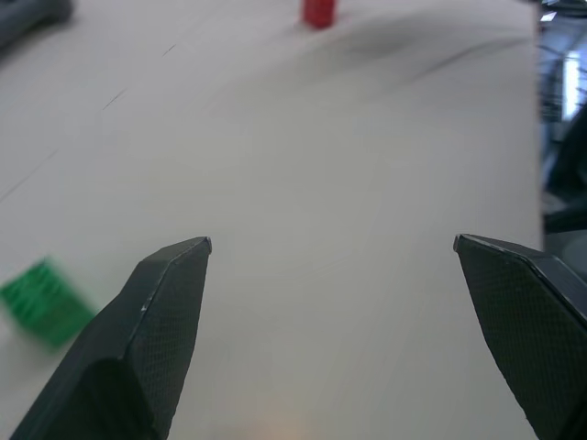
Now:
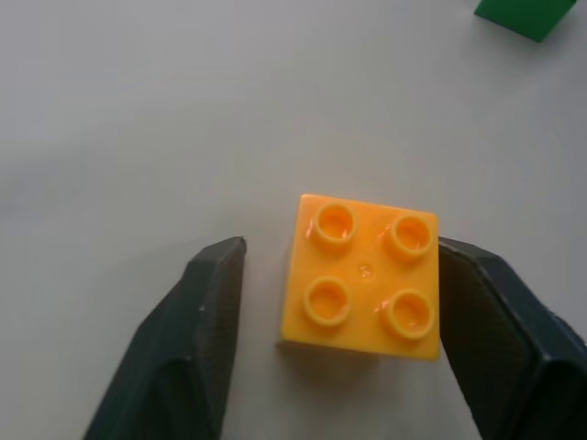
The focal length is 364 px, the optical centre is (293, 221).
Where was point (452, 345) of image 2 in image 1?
on the gripper
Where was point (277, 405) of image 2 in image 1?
out of view
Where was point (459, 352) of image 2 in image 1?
on the gripper
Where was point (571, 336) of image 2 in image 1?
on the gripper
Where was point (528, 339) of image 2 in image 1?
on the gripper
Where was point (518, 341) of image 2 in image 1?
on the gripper
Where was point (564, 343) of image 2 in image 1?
on the gripper
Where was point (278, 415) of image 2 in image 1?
out of view
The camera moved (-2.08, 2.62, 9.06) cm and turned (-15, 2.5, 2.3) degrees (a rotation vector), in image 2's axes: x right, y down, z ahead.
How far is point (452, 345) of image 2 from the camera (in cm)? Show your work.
In image 1: it moves with the camera, so can't triangulate
Depth ≈ 8.6 cm
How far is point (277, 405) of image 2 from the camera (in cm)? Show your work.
In image 1: out of view, so can't triangulate
Depth ≈ 9.0 cm
